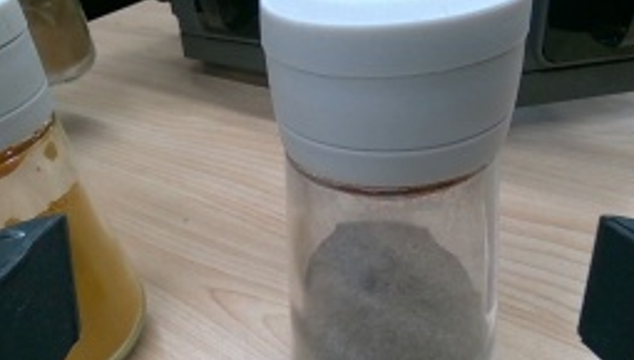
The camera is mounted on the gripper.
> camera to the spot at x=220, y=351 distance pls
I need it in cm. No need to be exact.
21cm
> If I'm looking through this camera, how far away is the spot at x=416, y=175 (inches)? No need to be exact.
5in
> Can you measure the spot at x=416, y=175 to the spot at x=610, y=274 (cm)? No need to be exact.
4cm
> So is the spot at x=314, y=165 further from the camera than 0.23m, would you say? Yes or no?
No
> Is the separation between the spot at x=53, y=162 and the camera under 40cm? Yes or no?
Yes
